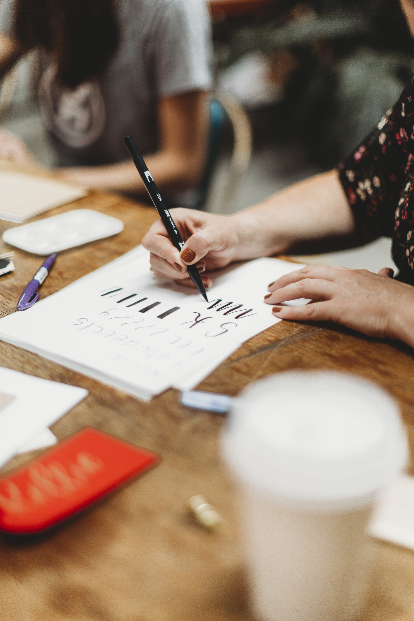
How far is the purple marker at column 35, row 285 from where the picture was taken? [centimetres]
65.0 centimetres
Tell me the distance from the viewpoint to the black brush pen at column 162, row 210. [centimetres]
65.0 centimetres
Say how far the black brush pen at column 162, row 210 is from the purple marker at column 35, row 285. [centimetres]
14.1 centimetres
